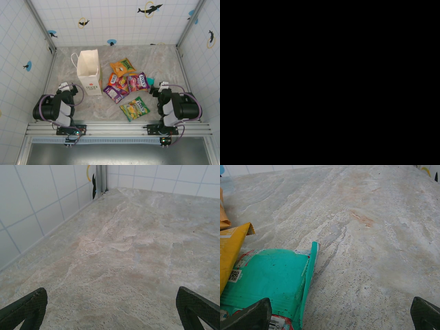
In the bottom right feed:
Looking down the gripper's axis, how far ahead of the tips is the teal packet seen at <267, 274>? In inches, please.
1.3 inches.

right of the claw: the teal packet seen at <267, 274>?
Nope.

